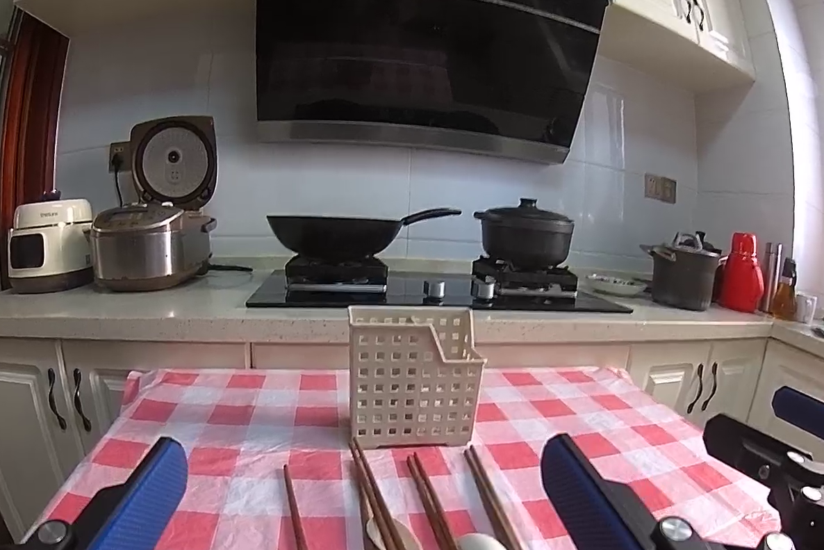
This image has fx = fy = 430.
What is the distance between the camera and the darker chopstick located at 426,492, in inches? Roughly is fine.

15 inches.

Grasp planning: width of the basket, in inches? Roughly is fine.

6 inches.

